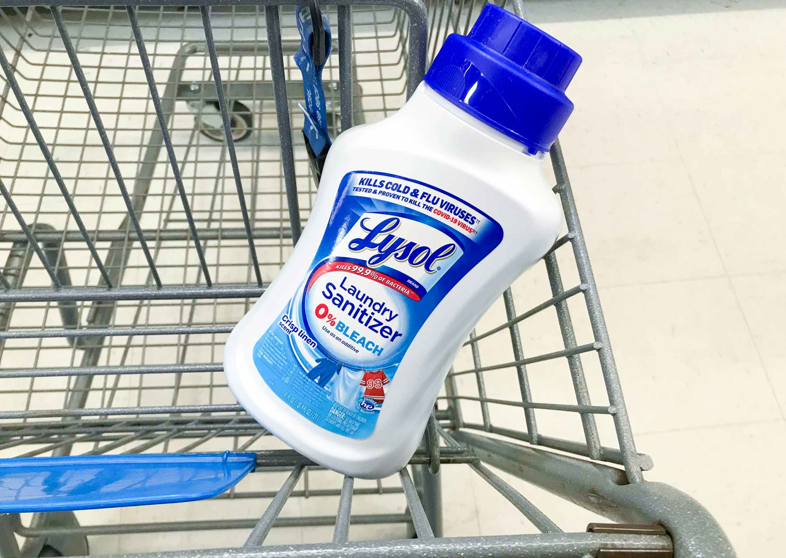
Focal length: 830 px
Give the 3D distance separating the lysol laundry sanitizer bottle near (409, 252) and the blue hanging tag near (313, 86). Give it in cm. Approximately 10.2 cm
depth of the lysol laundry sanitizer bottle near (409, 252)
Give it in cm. Approximately 43.4 cm
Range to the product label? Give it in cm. Approximately 44.1 cm
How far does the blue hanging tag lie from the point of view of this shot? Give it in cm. Approximately 44.0 cm
